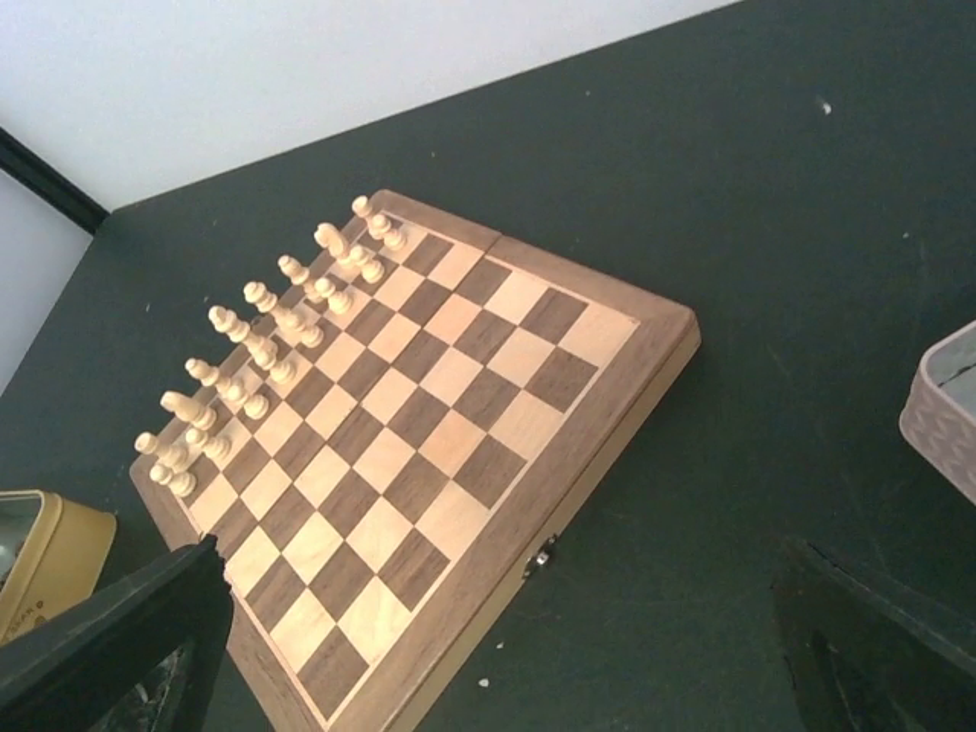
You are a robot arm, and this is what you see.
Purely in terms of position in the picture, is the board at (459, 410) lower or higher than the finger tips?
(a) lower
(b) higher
b
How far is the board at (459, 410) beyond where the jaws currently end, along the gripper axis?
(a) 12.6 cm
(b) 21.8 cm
b
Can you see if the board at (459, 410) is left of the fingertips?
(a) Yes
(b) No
a
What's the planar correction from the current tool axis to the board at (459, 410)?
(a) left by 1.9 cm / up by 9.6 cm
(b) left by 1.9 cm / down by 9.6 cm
b
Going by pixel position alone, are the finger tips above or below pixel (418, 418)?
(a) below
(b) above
a
